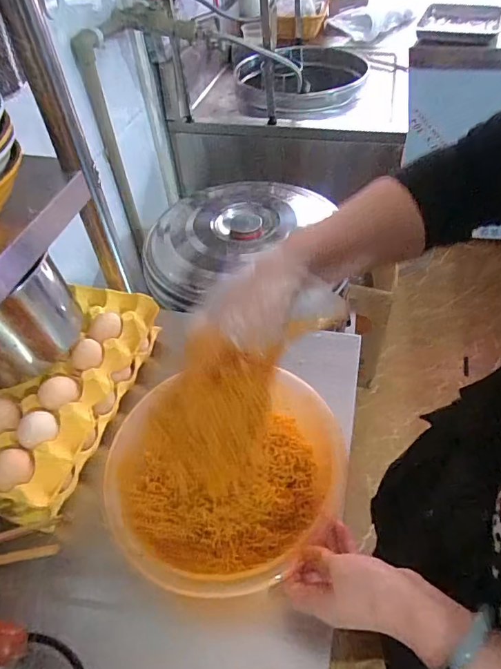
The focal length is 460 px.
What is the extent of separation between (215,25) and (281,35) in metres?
0.320

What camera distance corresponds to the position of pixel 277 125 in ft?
3.732

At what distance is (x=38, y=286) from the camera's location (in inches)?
21.97

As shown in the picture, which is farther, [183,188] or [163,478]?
[183,188]

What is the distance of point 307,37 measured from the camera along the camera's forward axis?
1424 mm

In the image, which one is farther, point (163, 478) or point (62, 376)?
point (62, 376)

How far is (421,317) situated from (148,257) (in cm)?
117.3

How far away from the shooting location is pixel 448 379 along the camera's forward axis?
1465mm

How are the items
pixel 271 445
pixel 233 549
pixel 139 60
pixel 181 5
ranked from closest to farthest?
pixel 233 549 → pixel 271 445 → pixel 139 60 → pixel 181 5

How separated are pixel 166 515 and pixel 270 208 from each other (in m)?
0.626

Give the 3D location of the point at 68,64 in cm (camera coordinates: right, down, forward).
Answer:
(-32.5, -48.3, 79.4)

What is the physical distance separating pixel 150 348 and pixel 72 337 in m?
0.109

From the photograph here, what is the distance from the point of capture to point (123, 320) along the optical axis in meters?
0.620

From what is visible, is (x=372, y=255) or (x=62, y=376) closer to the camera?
(x=372, y=255)

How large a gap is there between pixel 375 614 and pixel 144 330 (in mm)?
435

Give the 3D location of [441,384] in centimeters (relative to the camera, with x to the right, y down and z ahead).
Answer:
(60.4, 15.7, 145.5)

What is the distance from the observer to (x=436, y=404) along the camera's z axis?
141.9 centimetres

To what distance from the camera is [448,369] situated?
1.550m

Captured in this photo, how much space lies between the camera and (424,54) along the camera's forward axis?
1372 millimetres

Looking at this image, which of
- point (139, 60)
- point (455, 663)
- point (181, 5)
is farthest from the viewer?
point (181, 5)

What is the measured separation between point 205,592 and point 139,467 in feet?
0.501

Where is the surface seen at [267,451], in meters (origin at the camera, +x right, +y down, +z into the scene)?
(0.019, 0.126, 0.511)

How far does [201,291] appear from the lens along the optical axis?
2.679 ft
